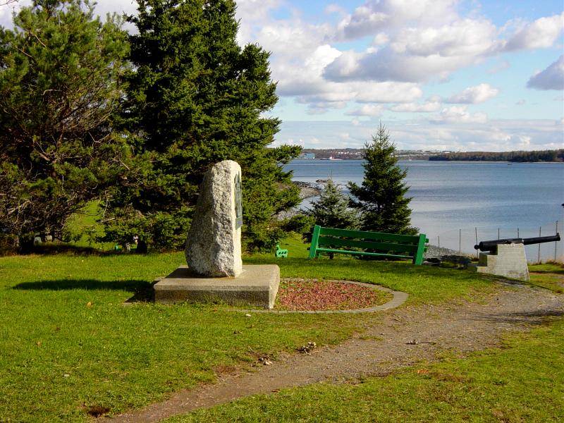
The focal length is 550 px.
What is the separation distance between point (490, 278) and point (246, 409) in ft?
29.1

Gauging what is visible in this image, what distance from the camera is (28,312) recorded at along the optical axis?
7781mm

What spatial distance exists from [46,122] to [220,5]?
10.1 m

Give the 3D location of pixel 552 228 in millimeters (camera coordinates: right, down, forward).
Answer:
(21314, 1306, 43031)

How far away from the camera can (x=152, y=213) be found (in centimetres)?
1562

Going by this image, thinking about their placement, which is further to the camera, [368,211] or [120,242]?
[368,211]

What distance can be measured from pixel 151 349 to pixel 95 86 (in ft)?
30.8

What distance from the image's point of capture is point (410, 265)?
13250 mm

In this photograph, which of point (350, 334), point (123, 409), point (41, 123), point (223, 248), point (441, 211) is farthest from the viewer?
point (441, 211)

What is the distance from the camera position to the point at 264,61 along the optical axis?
2111cm

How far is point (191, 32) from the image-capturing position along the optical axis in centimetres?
1577

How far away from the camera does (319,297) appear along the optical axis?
370 inches

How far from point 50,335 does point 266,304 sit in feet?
9.98

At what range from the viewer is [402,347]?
21.8 feet

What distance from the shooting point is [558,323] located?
8.06 metres

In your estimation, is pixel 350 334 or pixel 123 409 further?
pixel 350 334

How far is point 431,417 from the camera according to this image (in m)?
4.44

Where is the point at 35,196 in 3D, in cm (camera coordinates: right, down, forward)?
(-610, -38, 1352)

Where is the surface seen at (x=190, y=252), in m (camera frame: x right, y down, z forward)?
(-1.50, 0.66, 8.95)

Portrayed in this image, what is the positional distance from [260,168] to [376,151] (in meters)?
9.38

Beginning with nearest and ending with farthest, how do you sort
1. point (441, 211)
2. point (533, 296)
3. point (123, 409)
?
point (123, 409) < point (533, 296) < point (441, 211)

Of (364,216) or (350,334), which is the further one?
(364,216)

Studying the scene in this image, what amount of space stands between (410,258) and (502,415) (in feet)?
32.9
